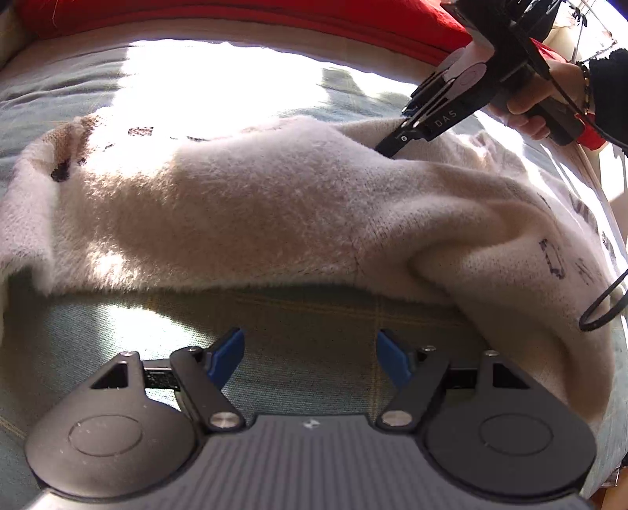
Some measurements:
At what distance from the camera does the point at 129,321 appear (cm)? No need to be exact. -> Around 16 cm.
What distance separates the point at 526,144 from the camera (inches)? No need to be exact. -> Around 16 in.
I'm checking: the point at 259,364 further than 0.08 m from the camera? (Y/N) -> Y.
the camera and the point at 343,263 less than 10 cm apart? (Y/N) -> N.
